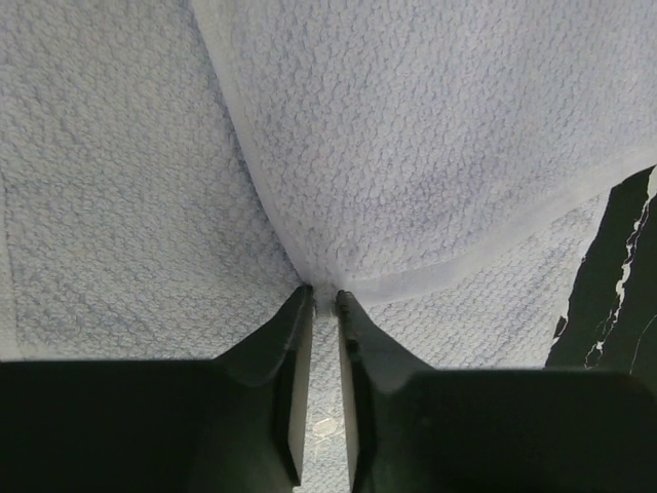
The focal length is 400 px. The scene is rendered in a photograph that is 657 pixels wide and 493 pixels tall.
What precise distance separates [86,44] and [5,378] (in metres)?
0.107

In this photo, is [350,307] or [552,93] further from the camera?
[552,93]

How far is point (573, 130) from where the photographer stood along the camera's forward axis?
6.62 inches

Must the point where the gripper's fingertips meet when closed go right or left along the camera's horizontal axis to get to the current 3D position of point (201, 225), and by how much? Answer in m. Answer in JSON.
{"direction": "left", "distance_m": 0.041}

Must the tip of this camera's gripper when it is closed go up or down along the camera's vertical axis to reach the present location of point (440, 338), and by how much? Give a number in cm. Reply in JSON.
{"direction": "down", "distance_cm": 2.1}

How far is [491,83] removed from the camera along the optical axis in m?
0.149

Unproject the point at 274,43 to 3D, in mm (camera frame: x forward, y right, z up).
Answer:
(122, -17, 64)

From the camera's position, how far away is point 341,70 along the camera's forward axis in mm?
131

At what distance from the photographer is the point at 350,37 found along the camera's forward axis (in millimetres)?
128

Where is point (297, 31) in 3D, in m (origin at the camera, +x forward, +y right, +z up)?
(0.123, -0.010, 0.068)

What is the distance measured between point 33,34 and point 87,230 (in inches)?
2.13

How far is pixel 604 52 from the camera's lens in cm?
16.0

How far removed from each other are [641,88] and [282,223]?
0.166m

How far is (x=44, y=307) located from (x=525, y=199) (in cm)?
18.6

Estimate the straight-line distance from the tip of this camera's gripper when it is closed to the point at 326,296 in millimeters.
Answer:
9

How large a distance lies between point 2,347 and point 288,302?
93mm

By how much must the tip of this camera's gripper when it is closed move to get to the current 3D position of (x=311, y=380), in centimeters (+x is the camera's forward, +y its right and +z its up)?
(2.1, -0.6, -3.6)

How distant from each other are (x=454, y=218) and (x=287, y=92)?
0.271ft

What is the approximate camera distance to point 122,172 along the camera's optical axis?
0.121 m

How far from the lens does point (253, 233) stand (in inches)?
5.52

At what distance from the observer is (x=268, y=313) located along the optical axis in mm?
153

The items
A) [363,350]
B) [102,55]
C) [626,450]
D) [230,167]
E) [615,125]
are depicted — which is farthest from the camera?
[615,125]

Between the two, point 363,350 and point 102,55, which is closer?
point 363,350

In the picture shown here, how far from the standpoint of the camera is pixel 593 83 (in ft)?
0.535

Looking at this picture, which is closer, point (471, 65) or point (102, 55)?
point (102, 55)

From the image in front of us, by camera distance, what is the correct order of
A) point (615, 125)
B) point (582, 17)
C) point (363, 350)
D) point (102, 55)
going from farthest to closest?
point (615, 125), point (582, 17), point (102, 55), point (363, 350)

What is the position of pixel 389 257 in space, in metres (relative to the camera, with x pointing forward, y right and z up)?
(0.161, 0.024, -0.003)
